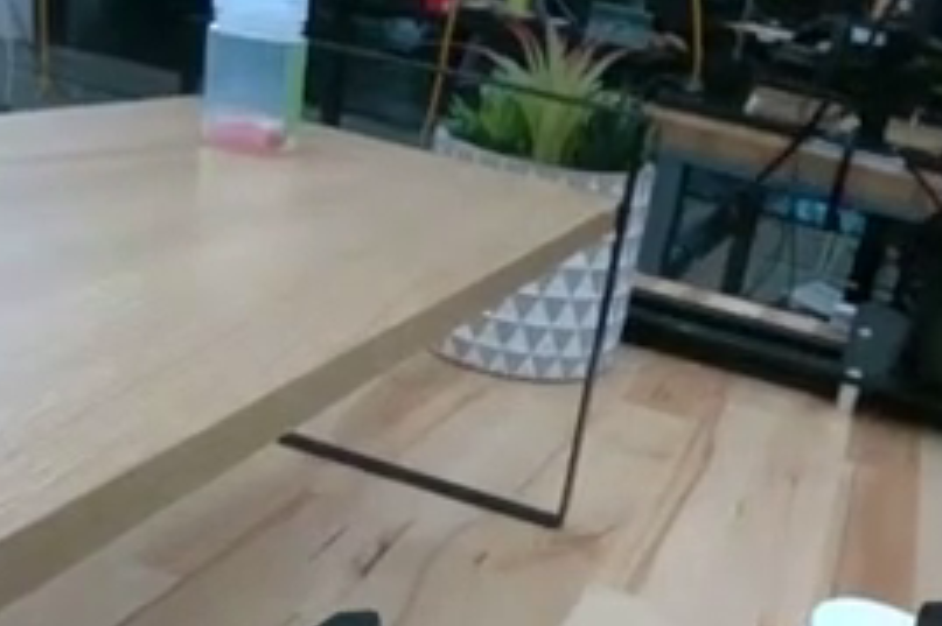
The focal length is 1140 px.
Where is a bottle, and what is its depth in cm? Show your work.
Pixel: (257, 36)
Endpoints: (209, 53), (304, 60)
Apparent span = sqrt((304 - 209)**2 + (60 - 53)**2) = 95 px
Physical span ~ 3.3 cm
Depth = focal length * physical span / apparent span = 1140 * 3.3 / 95 = 39.6 cm
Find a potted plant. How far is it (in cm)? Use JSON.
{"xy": [544, 124], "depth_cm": 63.8}
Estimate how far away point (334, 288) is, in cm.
27.8
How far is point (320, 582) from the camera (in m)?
0.43
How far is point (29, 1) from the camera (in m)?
3.89
